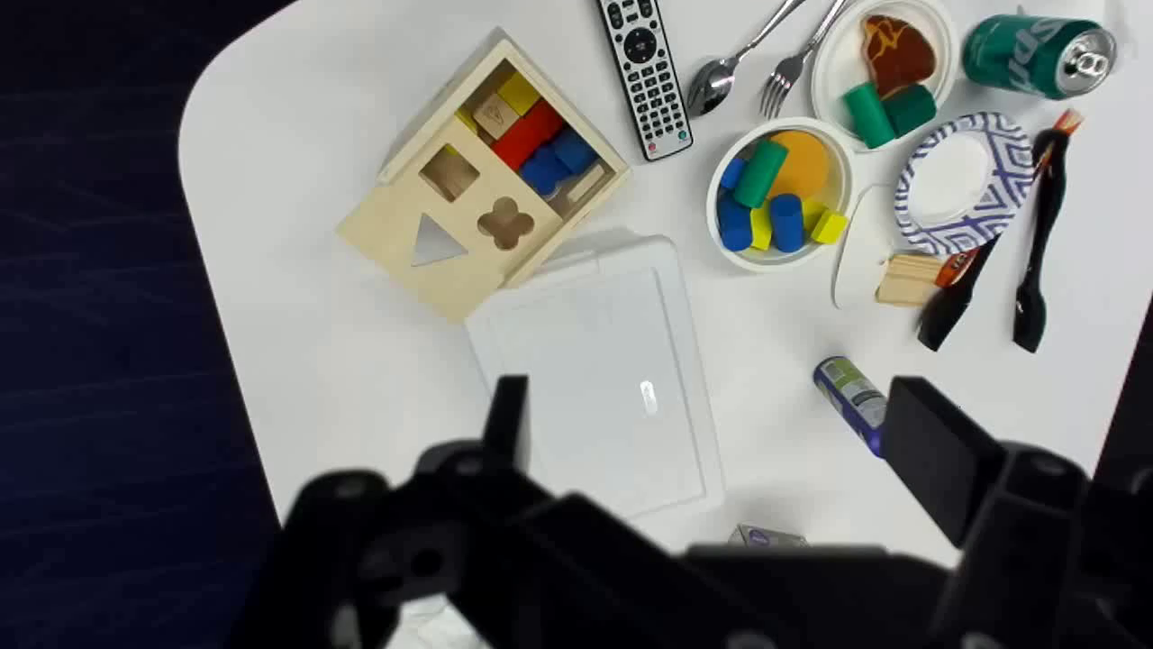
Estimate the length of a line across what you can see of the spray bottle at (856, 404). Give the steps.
Actual size ≈ 5.0 cm
Opposite edges: (842, 416), (877, 387)
Size in the image = √((877 - 842)² + (416 - 387)²) = 45 px
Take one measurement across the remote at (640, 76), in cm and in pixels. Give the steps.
Actual size ≈ 5.1 cm
Opposite edges: (621, 82), (674, 66)
Size in the image = √((674 - 621)² + (82 - 66)²) = 55 px
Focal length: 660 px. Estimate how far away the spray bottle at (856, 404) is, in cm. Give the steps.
Depth = focal length × actual size / size in the image = 660 × 5.0 / 45 = 73.3 cm
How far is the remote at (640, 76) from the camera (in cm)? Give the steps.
Depth = focal length × actual size / size in the image = 660 × 5.1 / 55 = 61.2 cm
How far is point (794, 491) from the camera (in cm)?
91.4
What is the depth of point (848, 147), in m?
0.632
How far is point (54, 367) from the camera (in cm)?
145.4
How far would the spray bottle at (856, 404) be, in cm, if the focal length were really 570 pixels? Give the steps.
Depth = focal length × actual size / size in the image = 570 × 5.0 / 45 = 63.3 cm
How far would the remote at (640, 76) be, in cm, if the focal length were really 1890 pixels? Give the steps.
Depth = focal length × actual size / size in the image = 1890 × 5.1 / 55 = 175.3 cm
